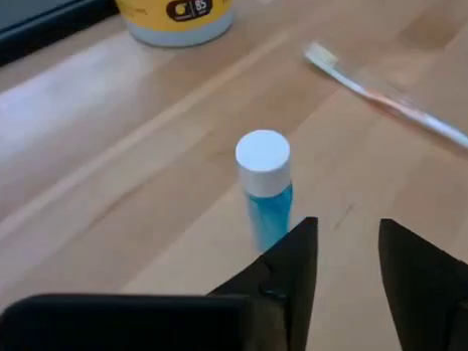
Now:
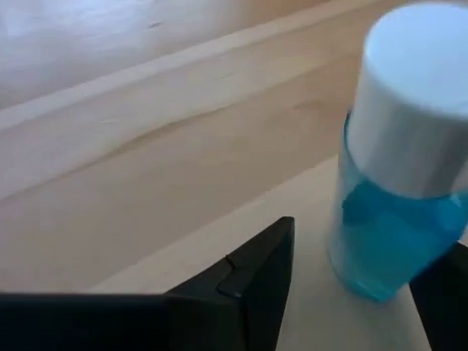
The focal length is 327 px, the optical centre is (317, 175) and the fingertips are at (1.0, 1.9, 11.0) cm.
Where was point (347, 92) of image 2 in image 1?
[234, 142]
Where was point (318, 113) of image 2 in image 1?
[220, 159]
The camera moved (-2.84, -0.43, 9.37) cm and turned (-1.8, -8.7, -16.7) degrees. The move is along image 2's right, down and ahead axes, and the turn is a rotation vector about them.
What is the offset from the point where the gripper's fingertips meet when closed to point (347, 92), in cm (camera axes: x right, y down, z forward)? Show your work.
Same point in image 1: (234, 142)
Lens distortion: small
With the camera's turn undone = (234, 142) rotated by (1.8, 8.7, 16.7) degrees = (298, 118)
Shift in x = 298 - 347 = -49 px
Pixels from centre = 298 - 317 = -19 px
Depth = (focal length × move right - pixels from centre × move ahead) / shift = (327 × (-2.84) - (-19) × 9.37) / (-49) = (-928.68 - (-178.03)) / (-49) = -750.65 / (-49) = 15.3 cm
Right of the camera = (x - centre x) × depth / focal length = (347 - 317) × 15.3 / 327 = 1.4 cm
Down from the camera = (y - centre y) × depth / focal length = (92 - 175) × 15.3 / 327 = -3.9 cm
Offset = (right, down, depth) - fingertips = (1.4, -3.9, 15.3) - (1.0, 1.9, 11.0) = (0.4, -5.8, 4.3) cm
Between the fingers? no
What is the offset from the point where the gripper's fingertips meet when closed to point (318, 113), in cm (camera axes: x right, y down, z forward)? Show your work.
Same point in image 1: (220, 159)
Lens distortion: small
With the camera's turn undone = (220, 159) rotated by (1.8, 8.7, 16.7) degrees = (281, 130)
Shift in x = 281 - 318 = -37 px
Pixels from centre = 281 - 317 = -36 px
Depth = (focal length × move right - pixels from centre × move ahead) / shift = (327 × (-2.84) - (-36) × 9.37) / (-37) = (-928.68 - (-337.32)) / (-37) = -591.36 / (-37) = 16.0 cm
Right of the camera = (x - centre x) × depth / focal length = (318 - 317) × 16.0 / 327 = 0.0 cm
Down from the camera = (y - centre y) × depth / focal length = (113 - 175) × 16.0 / 327 = -3.0 cm
Offset = (right, down, depth) - fingertips = (0.0, -3.0, 16.0) - (1.0, 1.9, 11.0) = (-1.0, -4.9, 5.0) cm
Between the fingers? no
